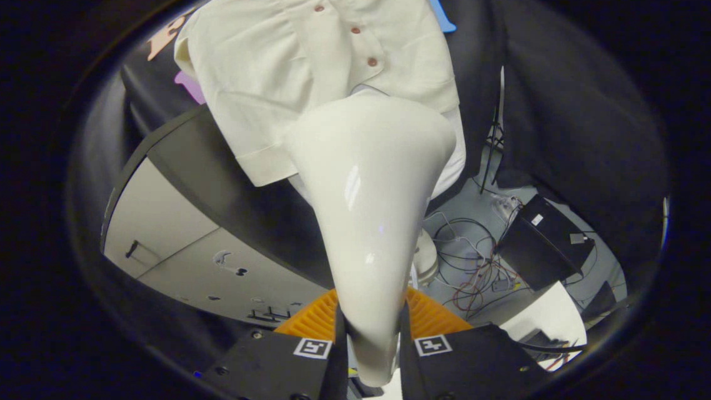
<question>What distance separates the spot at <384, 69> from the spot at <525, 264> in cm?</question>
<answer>94.4 cm</answer>
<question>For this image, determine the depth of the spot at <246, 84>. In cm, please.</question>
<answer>20.8 cm</answer>
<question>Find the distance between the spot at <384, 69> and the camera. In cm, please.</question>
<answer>24.1 cm</answer>
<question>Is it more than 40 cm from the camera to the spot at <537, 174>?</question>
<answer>Yes</answer>
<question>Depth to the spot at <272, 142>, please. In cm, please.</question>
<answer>27.1 cm</answer>
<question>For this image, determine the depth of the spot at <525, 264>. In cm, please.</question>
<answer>60.9 cm</answer>
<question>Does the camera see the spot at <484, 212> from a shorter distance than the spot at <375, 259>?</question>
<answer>No</answer>
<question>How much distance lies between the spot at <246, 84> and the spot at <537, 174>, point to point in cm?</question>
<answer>133.6 cm</answer>
